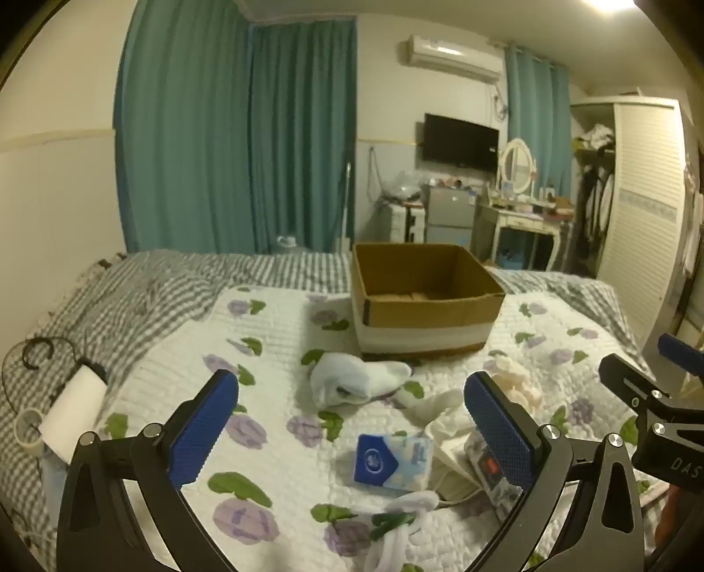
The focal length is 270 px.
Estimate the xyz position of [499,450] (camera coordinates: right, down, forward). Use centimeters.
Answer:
(5.1, 5.2, 7.0)

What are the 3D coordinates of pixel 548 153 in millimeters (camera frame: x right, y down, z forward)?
(1935, -1385, 1837)

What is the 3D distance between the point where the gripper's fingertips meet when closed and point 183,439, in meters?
0.085

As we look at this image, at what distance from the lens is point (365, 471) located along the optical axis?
8.89 inches

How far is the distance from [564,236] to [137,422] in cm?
280.7

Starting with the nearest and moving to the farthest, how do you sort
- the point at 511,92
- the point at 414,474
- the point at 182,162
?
1. the point at 414,474
2. the point at 182,162
3. the point at 511,92

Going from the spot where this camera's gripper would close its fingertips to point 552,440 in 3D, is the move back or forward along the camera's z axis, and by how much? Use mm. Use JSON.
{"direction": "back", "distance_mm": 77}

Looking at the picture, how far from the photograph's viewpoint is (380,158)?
2.050 meters

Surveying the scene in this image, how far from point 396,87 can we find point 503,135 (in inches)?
41.93

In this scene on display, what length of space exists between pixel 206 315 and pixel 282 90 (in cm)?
227.6

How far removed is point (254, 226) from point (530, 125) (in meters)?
2.782

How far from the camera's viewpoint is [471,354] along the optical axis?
405 millimetres

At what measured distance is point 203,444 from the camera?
2.81 inches

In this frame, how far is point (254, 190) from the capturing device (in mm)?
2112

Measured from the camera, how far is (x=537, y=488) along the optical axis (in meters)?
0.042

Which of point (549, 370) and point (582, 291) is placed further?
point (582, 291)

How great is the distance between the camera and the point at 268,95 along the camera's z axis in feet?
5.891

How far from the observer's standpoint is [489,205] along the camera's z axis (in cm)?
196.7

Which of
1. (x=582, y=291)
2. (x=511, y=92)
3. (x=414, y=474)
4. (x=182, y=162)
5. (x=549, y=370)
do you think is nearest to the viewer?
(x=414, y=474)

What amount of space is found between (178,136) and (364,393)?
1.470 meters

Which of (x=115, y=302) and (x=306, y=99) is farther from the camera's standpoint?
(x=306, y=99)

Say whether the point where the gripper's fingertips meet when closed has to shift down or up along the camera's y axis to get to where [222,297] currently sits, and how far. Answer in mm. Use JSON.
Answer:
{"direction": "up", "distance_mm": 31}

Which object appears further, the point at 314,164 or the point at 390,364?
the point at 314,164

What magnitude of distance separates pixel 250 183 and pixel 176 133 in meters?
1.105

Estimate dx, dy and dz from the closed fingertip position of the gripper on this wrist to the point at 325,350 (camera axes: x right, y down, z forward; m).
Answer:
(-0.036, 0.050, 0.285)

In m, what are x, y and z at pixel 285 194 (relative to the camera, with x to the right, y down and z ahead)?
(-0.552, -0.882, 2.215)

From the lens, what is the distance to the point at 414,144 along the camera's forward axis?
197.6cm
